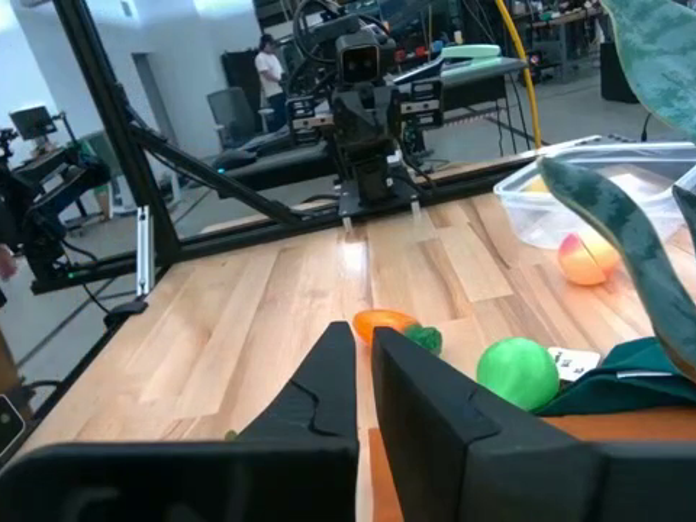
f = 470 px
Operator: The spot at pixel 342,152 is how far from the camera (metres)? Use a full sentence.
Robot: Along the camera's viewing axis, the spot at pixel 342,152 is 0.726 metres out.
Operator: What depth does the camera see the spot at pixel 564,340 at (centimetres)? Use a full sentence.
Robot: From where the picture was taken, the spot at pixel 564,340 is about 38.3 centimetres away.
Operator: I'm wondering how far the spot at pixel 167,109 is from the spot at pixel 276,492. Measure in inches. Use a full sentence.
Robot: The spot at pixel 276,492 and the spot at pixel 167,109 sit about 219.2 inches from each other.
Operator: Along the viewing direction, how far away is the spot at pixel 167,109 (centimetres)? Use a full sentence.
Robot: Measured from the camera, the spot at pixel 167,109 is 496.8 centimetres away.
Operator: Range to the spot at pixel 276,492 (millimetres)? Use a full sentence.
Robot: The spot at pixel 276,492 appears at a camera distance of 36 millimetres.
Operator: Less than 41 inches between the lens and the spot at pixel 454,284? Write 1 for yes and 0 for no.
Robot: 1
